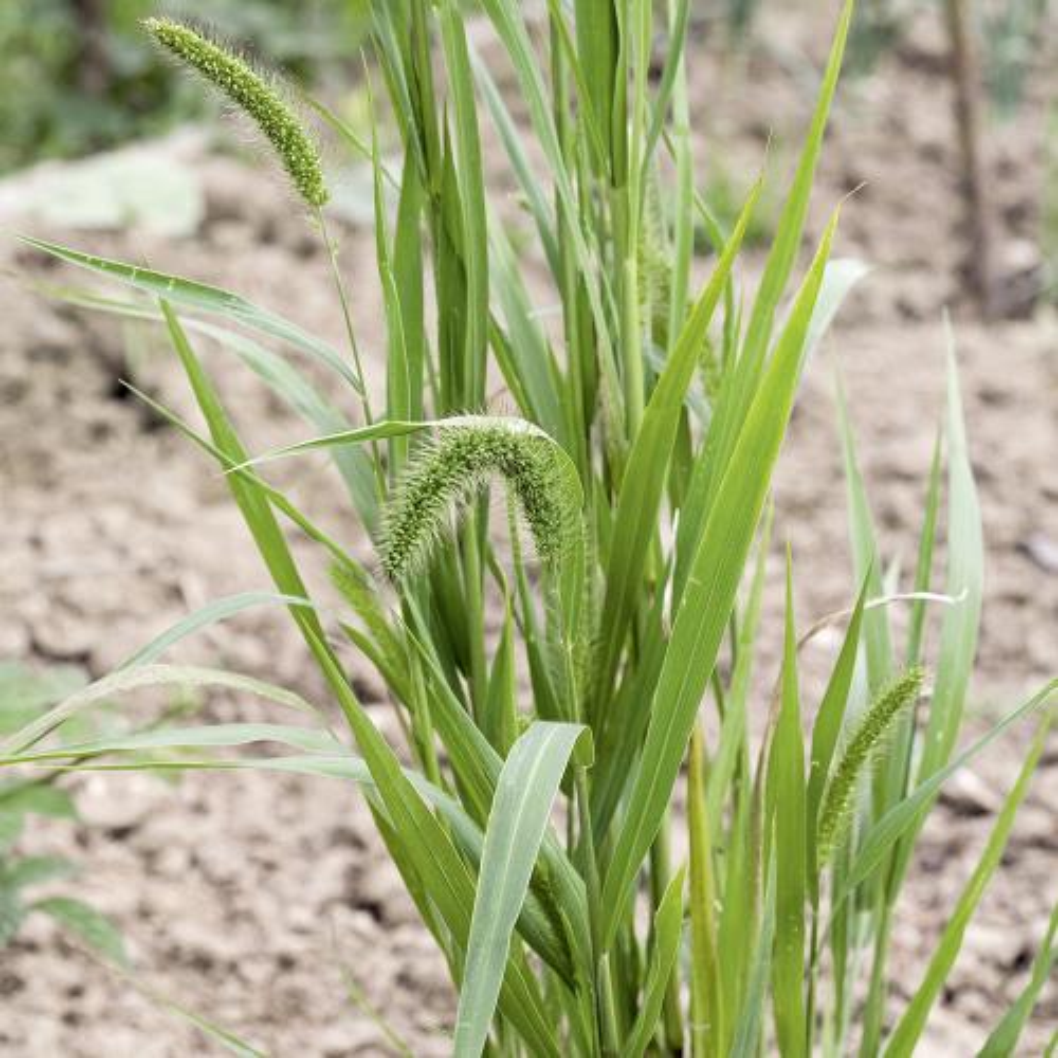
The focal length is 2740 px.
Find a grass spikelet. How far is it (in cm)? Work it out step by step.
Position in the image: (862, 756)
Endpoints: (819, 858), (915, 667)
Apparent size = sqrt((915 - 819)^2 + (858 - 667)^2) = 214 px
Physical size: about 6.8 cm
Depth = focal length * physical size / apparent size = 2740 * 6.8 / 214 = 87.1 cm
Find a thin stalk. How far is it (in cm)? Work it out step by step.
Position in the image: (352, 345)
Endpoints: (318, 206), (384, 494)
Apparent size = sqrt((384 - 318)^2 + (494 - 206)^2) = 295 px
Physical size: about 9.1 cm
Depth = focal length * physical size / apparent size = 2740 * 9.1 / 295 = 84.5 cm
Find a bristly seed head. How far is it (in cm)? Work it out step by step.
Position in the image: (468, 479)
Endpoints: (384, 519), (559, 464)
Apparent size = sqrt((559 - 384)^2 + (519 - 464)^2) = 183 px
Physical size: about 5.2 cm
Depth = focal length * physical size / apparent size = 2740 * 5.2 / 183 = 77.9 cm
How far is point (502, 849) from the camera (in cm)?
78.7
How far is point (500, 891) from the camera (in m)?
0.78
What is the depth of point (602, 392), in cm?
92.6
